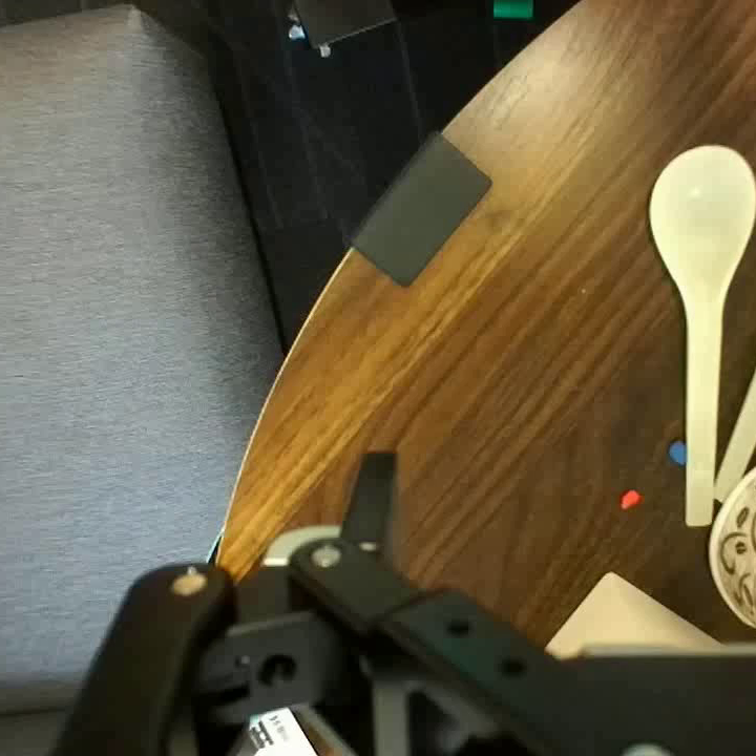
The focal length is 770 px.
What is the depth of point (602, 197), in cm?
27.9
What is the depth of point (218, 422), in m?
0.951
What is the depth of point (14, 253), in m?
0.890
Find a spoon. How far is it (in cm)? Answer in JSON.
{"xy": [705, 195], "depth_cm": 27.2}
